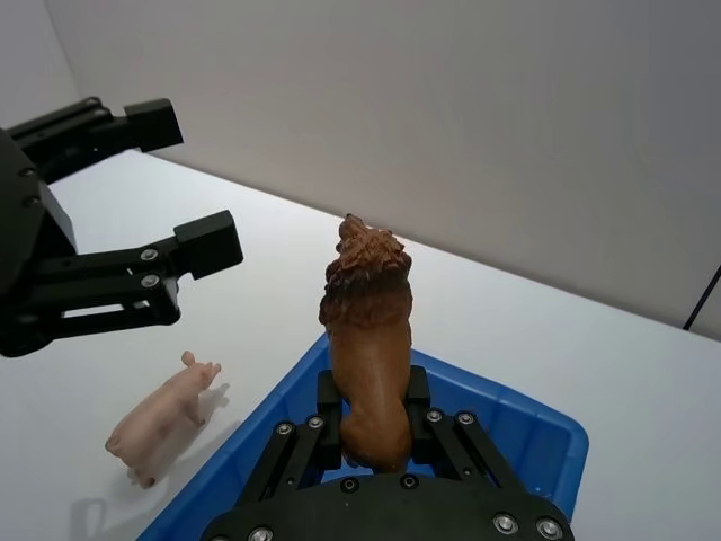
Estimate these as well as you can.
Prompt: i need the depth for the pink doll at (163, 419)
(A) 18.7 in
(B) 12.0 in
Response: B

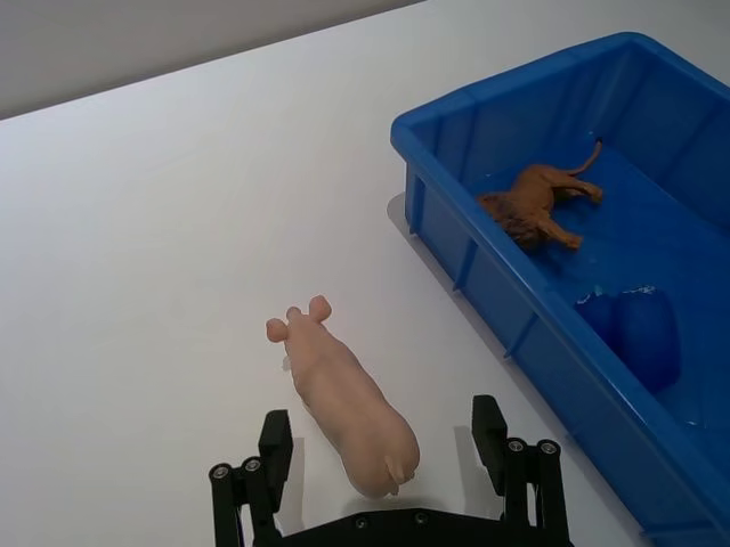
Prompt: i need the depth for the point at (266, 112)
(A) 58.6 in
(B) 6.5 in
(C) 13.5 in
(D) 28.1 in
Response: C

